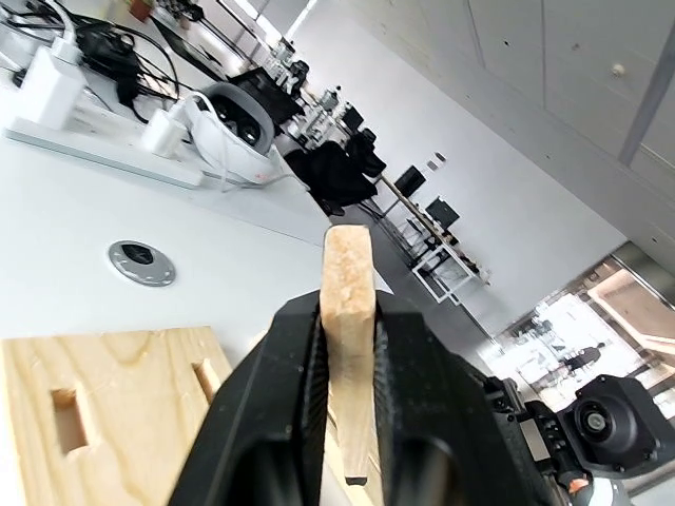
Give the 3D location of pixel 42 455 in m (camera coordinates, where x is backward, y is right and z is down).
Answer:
(-0.145, -0.140, 0.083)

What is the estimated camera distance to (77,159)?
0.34 metres

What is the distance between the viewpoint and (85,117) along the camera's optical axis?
0.36 metres

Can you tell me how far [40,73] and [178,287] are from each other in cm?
22.8

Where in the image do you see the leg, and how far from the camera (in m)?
[348,306], 0.078 m

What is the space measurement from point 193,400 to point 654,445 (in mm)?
257

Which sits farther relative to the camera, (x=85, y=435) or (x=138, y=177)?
(x=138, y=177)

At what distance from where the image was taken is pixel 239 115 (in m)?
0.74

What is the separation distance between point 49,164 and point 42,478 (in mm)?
300

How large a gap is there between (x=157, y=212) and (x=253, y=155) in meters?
0.25

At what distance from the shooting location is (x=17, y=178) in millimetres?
269

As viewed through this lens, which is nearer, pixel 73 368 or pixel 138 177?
pixel 73 368

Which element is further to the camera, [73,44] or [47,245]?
[73,44]

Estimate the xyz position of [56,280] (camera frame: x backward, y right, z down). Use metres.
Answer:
(-0.233, -0.211, 0.003)

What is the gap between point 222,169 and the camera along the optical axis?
0.57m

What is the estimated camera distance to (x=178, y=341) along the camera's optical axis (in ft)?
0.79

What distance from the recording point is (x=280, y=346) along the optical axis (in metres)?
0.07

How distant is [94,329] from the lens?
0.750 feet
